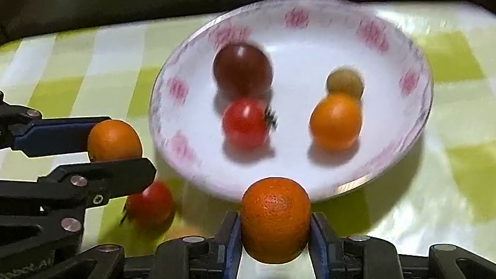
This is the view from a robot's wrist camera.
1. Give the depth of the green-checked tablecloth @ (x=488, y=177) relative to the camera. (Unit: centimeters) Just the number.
21.7
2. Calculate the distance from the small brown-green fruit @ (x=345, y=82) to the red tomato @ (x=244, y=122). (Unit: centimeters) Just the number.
7.0
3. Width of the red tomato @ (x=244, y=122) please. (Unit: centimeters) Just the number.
3.0
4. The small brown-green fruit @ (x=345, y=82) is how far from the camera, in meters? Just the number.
0.251
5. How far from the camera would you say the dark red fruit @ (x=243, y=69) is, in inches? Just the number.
9.9
